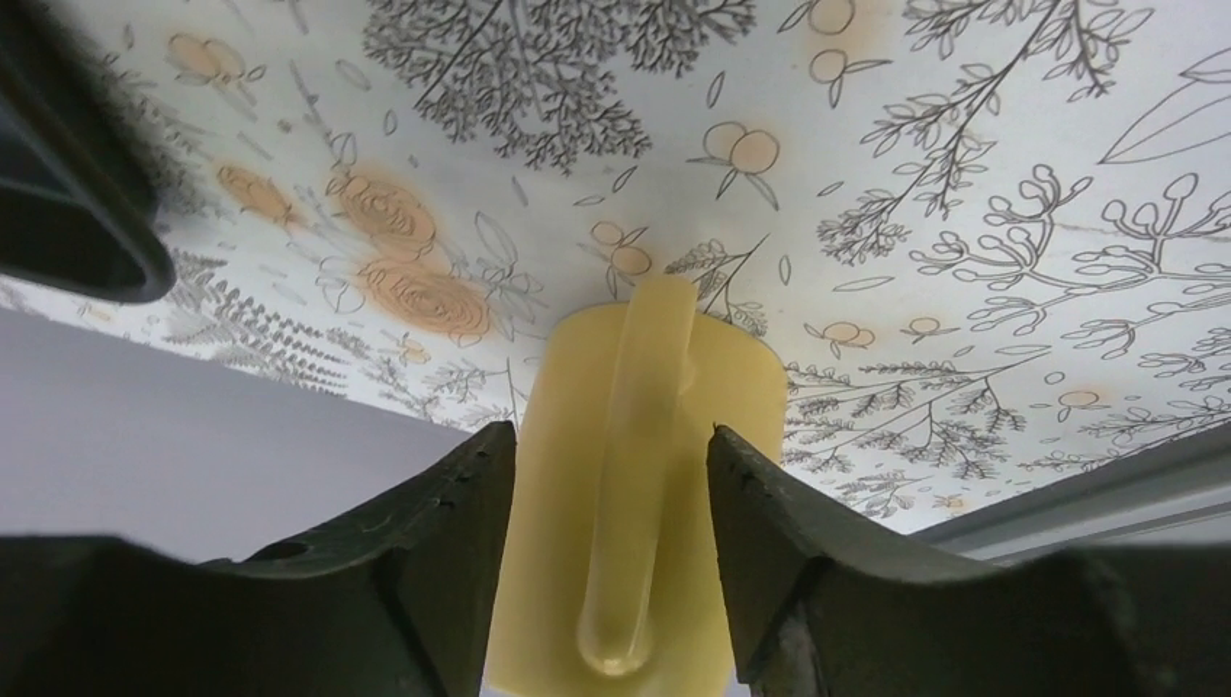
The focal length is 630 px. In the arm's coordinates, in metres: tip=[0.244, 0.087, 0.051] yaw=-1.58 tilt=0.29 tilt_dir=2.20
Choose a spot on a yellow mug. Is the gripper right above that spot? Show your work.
Yellow mug: at (608, 617)
Going straight down, the gripper lands at: (609, 433)
Error right in the image ≈ 0.010 m
Error up in the image ≈ -0.003 m
Image right, in the arm's axes = (cos(yaw), sin(yaw)) = (cos(-1.58), sin(-1.58)) = (-0.009, -1.000)
Image up, in the arm's axes = (-sin(yaw), cos(yaw)) = (1.000, -0.009)
Move = error right × image right + error up × image up = 0.010 × (-0.009, -1.000) + (-0.003) × (1.000, -0.009) = (-0.003, -0.010) m
Target = tip + move = (0.244, 0.087) + (-0.003, -0.010) = (0.241, 0.077) m
Distance to move = √((-0.003)² + (-0.010)²) = 0.010 m
Lined up (within 0.02 m)? 0.010 < 0.02, so yes
